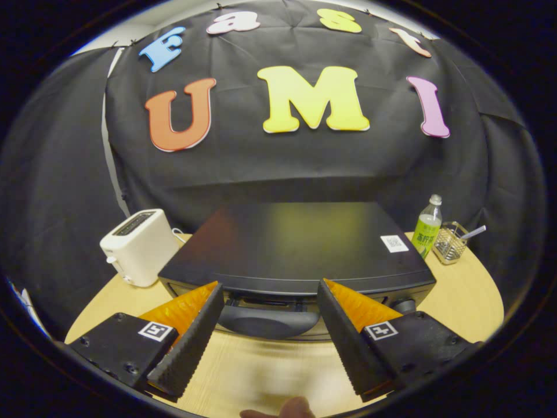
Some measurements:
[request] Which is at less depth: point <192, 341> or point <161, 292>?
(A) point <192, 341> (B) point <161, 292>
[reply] A
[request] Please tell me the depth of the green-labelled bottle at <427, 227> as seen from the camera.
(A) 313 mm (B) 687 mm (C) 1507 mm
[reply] A
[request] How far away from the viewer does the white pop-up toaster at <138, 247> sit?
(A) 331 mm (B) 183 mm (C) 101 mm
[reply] A
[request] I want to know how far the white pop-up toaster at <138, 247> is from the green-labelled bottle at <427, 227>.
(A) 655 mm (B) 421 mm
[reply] A
